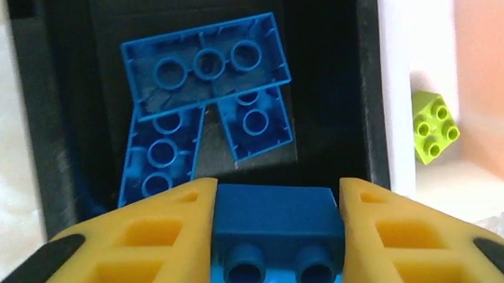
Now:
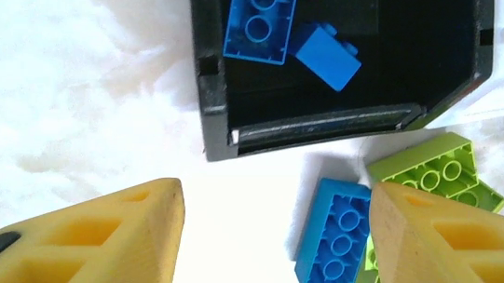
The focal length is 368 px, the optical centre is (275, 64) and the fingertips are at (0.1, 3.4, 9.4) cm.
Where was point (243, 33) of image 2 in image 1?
[140, 190]
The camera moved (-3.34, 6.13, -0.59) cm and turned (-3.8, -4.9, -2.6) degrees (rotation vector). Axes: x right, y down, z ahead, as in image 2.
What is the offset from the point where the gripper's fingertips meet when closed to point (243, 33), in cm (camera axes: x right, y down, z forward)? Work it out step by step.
In image 1: (140, 190)
Lens distortion: small
With the camera's turn undone = (140, 190) rotated by (3.8, 4.9, 2.6) degrees = (172, 155)
Shift in y = 155 - 33 = 122 px
Pixels from centre = 155 - 64 = 91 px
Depth = (focal length × move down - pixels from centre × move ahead) / shift = (368 × 6.13 - 91 × (-0.59)) / 122 = (2255.84 - (-53.69)) / 122 = 2309.53 / 122 = 18.9 cm
Right of the camera = (x - centre x) × depth / focal length = (243 - 275) × 18.9 / 368 = -1.6 cm
Down from the camera = (y - centre y) × depth / focal length = (33 - 64) × 18.9 / 368 = -1.6 cm
From the fingertips = (right, down, depth) - fingertips = (-1.6, -1.6, 18.9) - (0.1, 3.4, 9.4) = (-1.7, -5.0, 9.5) cm
Is that point where the fingertips would close? no
